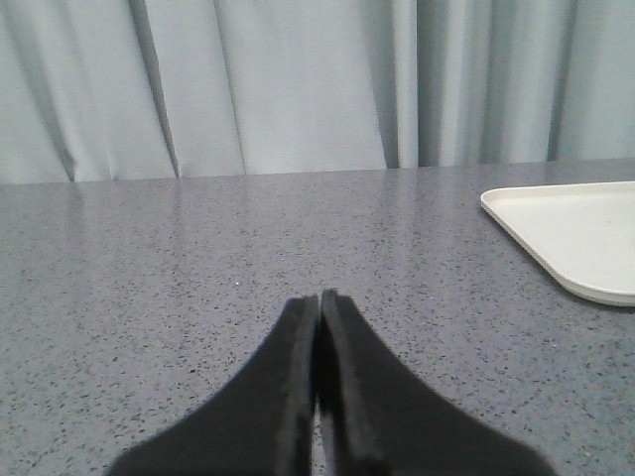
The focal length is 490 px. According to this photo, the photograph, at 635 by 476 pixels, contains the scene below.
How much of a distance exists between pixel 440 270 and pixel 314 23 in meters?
0.364

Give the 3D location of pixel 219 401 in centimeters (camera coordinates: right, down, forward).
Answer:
(-1.4, 2.7, 7.2)

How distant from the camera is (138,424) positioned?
0.742 ft

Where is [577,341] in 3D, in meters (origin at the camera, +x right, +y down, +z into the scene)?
(0.143, 0.069, 0.271)

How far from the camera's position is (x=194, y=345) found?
0.284 metres

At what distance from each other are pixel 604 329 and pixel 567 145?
46.3 cm

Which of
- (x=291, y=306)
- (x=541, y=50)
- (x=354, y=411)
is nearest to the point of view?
(x=354, y=411)

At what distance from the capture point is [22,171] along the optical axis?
2.105ft

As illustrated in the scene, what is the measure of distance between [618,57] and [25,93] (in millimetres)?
743

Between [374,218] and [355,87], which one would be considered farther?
[355,87]

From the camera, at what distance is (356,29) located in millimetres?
587

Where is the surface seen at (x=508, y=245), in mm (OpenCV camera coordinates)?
(154, 24, 395)

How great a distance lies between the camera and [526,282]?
0.337m

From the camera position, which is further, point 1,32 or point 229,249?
point 1,32

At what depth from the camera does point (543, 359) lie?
0.845 ft

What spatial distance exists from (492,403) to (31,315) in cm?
28.9

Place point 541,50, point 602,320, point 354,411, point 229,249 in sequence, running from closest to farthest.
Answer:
point 354,411, point 602,320, point 229,249, point 541,50

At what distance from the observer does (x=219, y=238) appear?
439 mm

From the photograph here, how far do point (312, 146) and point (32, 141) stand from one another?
35.7 cm

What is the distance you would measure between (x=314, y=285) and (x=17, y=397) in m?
0.184

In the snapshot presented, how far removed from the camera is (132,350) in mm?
282

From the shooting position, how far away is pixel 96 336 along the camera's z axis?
0.976 feet

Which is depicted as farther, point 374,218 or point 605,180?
point 605,180
